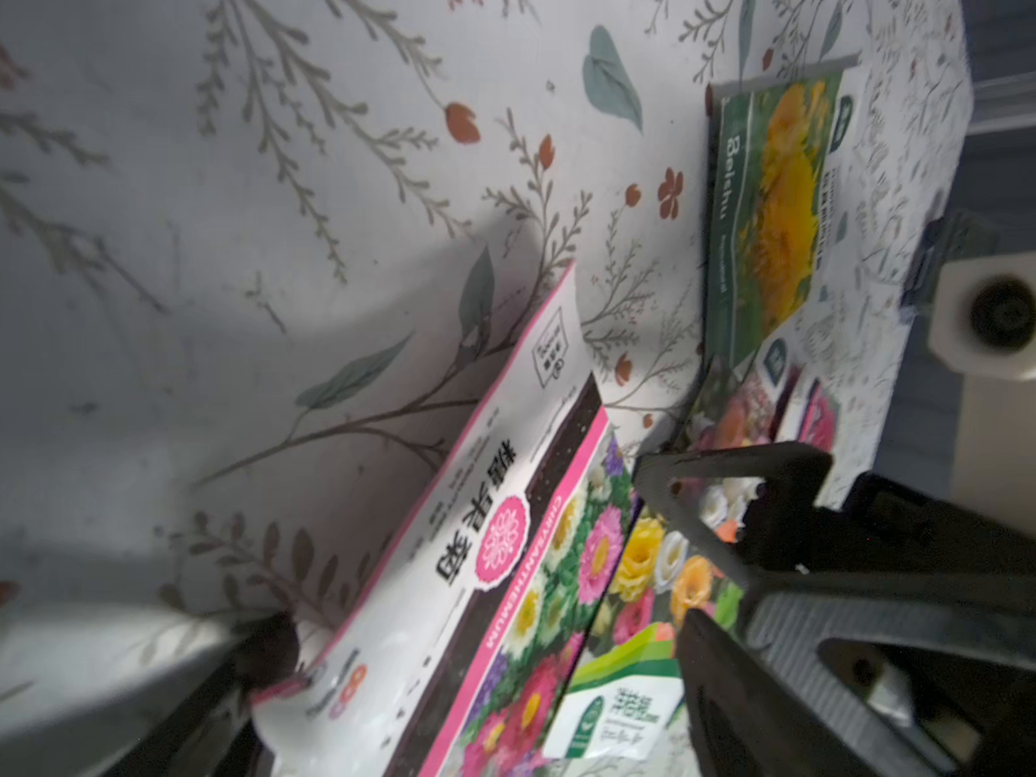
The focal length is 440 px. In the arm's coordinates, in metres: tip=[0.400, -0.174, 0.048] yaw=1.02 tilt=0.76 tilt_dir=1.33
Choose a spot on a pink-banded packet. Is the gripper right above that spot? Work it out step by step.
Pink-banded packet: at (504, 539)
Spot straight below the gripper: (448, 607)
Gap right in the picture ≈ 0.021 m
Gap up in the picture ≈ 0.007 m
Picture right, in the arm's axes = (cos(yaw), sin(yaw)) = (cos(1.02), sin(1.02)) = (0.523, 0.852)
Picture up, in the arm's axes = (-sin(yaw), cos(yaw)) = (-0.852, 0.523)
Move = gap right × picture right + gap up × picture up = 0.021 × (0.523, 0.852) + 0.007 × (-0.852, 0.523) = (0.005, 0.022) m
Target = tip + move = (0.400, -0.174) + (0.005, 0.022) = (0.405, -0.152) m
Length of the move = √(0.005² + 0.022²) = 0.023 m
Lined up (within 0.02 m)? 0.023 ≥ 0.02, so no
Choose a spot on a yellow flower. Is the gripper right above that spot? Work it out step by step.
Yellow flower: at (778, 202)
Spot straight below the gripper: (448, 607)
Gap right in the picture ≈ 0.205 m
Gap up in the picture ≈ 0.100 m
Picture right, in the arm's axes = (cos(yaw), sin(yaw)) = (cos(1.02), sin(1.02)) = (0.523, 0.852)
Picture up, in the arm's axes = (-sin(yaw), cos(yaw)) = (-0.852, 0.523)
Move = gap right × picture right + gap up × picture up = 0.205 × (0.523, 0.852) + 0.100 × (-0.852, 0.523) = (0.022, 0.227) m
Target = tip + move = (0.400, -0.174) + (0.022, 0.227) = (0.422, 0.053) m
Length of the move = √(0.022² + 0.227²) = 0.228 m
Lined up (within 0.02 m)? 0.228 ≥ 0.02, so no
